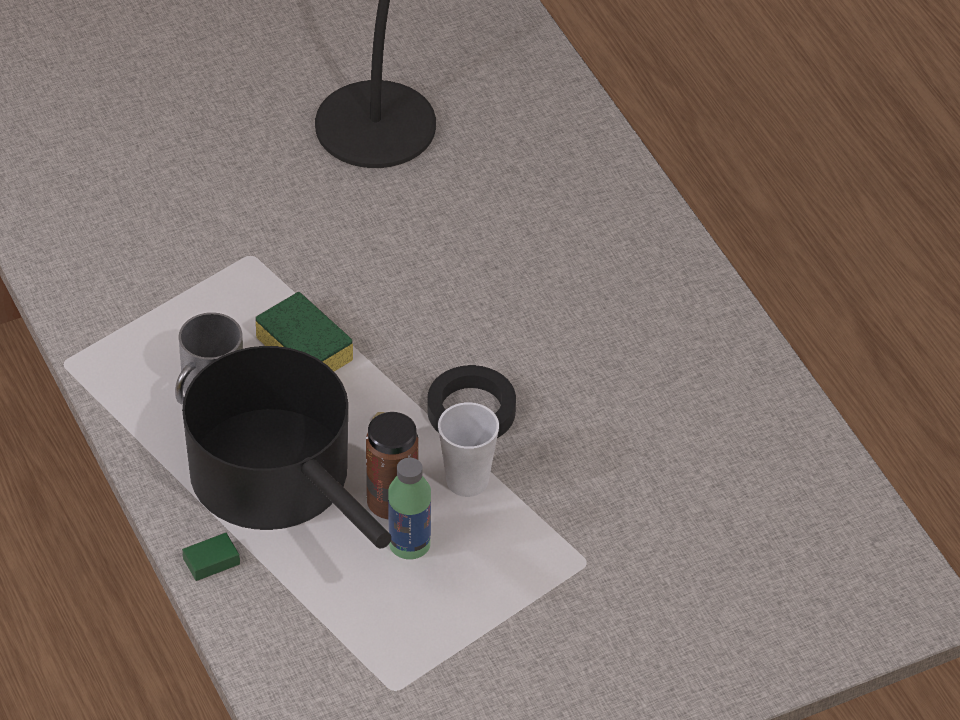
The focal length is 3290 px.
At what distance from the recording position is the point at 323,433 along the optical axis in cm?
407.8

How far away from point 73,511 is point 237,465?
1008 millimetres

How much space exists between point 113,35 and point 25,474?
0.81 metres

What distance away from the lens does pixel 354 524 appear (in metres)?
3.83

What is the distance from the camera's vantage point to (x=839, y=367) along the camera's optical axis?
5.21m

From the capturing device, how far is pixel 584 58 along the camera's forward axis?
18.654 feet

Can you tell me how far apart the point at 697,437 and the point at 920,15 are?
1893 millimetres

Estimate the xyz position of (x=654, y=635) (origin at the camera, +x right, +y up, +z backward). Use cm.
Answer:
(20.6, -32.5, -388.1)

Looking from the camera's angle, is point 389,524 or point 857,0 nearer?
point 389,524

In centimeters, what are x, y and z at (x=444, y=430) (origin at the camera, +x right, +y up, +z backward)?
(-4.3, -8.5, -398.3)

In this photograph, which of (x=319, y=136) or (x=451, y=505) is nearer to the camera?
(x=451, y=505)

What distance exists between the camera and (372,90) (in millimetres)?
4392

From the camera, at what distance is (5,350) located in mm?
5210

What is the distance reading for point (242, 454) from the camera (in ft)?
13.30

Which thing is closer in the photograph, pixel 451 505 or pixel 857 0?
pixel 451 505

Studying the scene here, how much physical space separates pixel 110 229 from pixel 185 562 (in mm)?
574

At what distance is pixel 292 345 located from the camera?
412.9 centimetres
